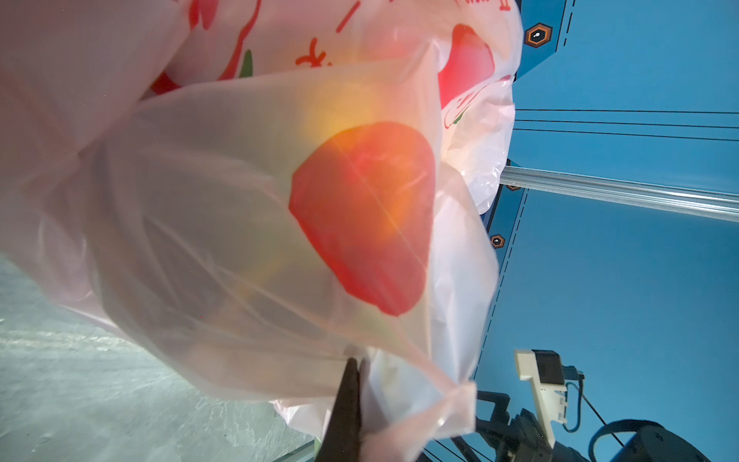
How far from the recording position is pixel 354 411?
67 millimetres

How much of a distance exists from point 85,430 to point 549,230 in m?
0.97

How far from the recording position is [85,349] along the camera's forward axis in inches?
5.54

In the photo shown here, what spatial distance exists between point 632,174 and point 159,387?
3.064 feet

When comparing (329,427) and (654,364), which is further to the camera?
(654,364)

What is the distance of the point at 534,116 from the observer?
24.14 inches

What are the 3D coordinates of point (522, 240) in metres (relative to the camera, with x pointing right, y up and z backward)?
(0.507, -0.037, -0.822)

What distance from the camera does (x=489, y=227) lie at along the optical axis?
35.22 inches

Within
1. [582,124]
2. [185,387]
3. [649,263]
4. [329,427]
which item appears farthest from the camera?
[649,263]

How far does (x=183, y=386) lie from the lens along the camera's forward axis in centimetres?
19.2

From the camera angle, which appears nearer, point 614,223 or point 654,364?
point 654,364

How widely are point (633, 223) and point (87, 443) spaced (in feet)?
3.39

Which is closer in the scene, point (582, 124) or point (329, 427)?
point (329, 427)

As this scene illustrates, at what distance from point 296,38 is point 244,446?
0.33 meters

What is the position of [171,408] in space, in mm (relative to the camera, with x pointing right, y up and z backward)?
(-140, -124, -189)

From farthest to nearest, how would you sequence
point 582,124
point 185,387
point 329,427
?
point 582,124
point 185,387
point 329,427

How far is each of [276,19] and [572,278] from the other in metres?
0.91

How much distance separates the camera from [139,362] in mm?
164

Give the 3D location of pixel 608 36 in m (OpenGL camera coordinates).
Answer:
(0.399, 0.291, -0.419)

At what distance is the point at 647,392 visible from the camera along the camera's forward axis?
0.58 m

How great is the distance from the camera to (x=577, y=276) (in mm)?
715

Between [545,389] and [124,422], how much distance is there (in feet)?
1.31

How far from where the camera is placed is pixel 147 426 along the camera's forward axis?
0.18 m
